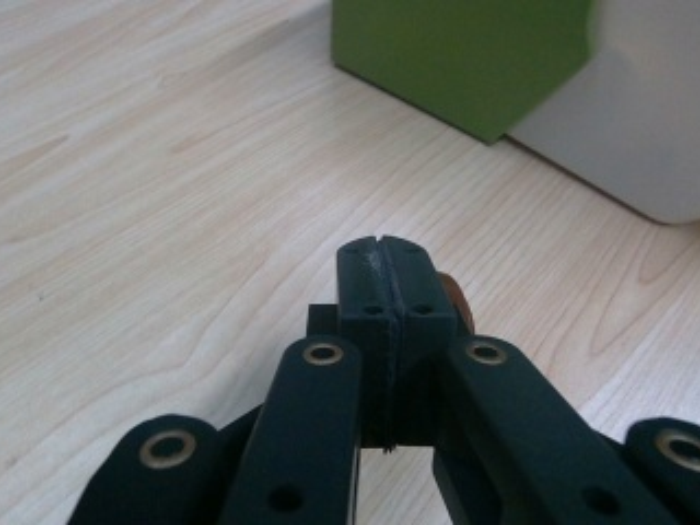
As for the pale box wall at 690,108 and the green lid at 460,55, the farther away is the green lid.
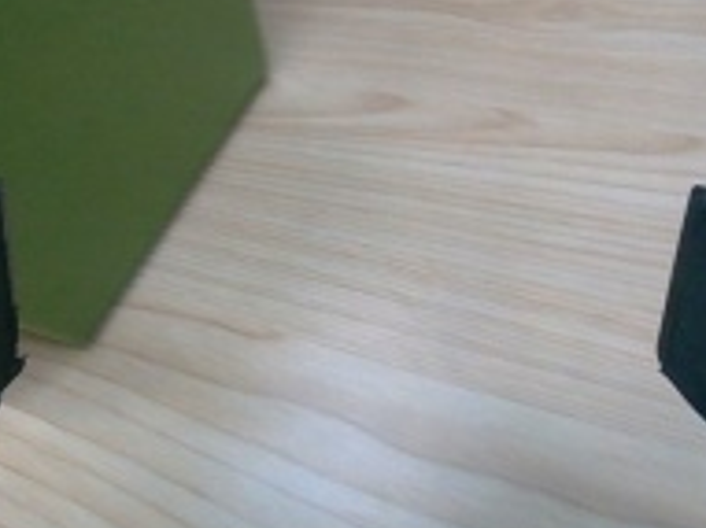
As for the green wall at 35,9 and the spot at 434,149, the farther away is the spot at 434,149.
